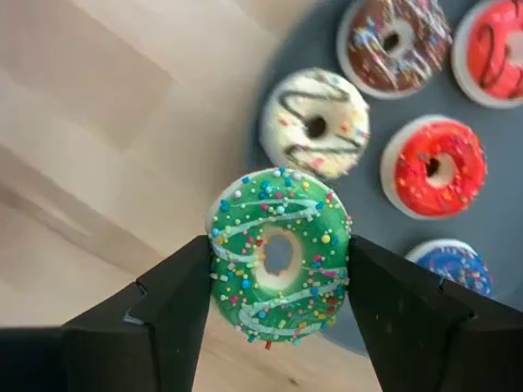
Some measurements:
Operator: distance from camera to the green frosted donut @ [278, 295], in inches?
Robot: 3.9 inches
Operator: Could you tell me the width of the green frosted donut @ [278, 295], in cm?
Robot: 3.7 centimeters
